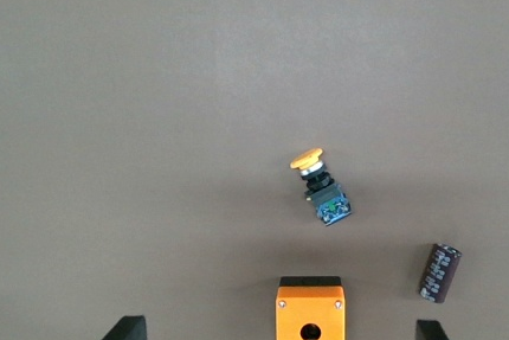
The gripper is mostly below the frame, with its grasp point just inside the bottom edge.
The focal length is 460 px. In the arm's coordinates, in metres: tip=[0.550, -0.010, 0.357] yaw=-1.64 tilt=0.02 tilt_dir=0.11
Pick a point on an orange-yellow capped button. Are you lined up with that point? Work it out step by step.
Orange-yellow capped button: at (322, 186)
Spot straight below the gripper: (304, 187)
Error right in the image ≈ 0.020 m
Error up in the image ≈ 0.004 m
Image right, in the arm's axes = (cos(yaw), sin(yaw)) = (cos(-1.64), sin(-1.64)) = (-0.069, -0.998)
Image up, in the arm's axes = (-sin(yaw), cos(yaw)) = (0.998, -0.069)
Move = error right * image right + error up * image up = 0.020 * (-0.069, -0.998) + 0.004 * (0.998, -0.069) = (0.003, -0.020) m
Goal = tip + move = (0.550, -0.010) + (0.003, -0.020) = (0.553, -0.030) m
Distance to move = sqrt(0.003^2 + (-0.020)^2) = 0.02022 m
Lined up (within 0.02 m)? 0.02022 >= 0.02, so no
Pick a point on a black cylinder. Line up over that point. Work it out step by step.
Black cylinder: at (439, 271)
Spot straight below the gripper: (304, 187)
Error right in the image ≈ 0.150 m
Error up in the image ≈ -0.094 m
Image right, in the arm's axes = (cos(yaw), sin(yaw)) = (cos(-1.64), sin(-1.64)) = (-0.069, -0.998)
Image up, in the arm's axes = (-sin(yaw), cos(yaw)) = (0.998, -0.069)
Move = error right * image right + error up * image up = 0.150 * (-0.069, -0.998) + (-0.094) * (0.998, -0.069) = (-0.104, -0.143) m
Goal = tip + move = (0.550, -0.010) + (-0.104, -0.143) = (0.446, -0.153) m
Distance to move = sqrt((-0.104)^2 + (-0.143)^2) = 0.177 m
Lined up before the move (within 0.02 m)? 0.177 >= 0.02, so no
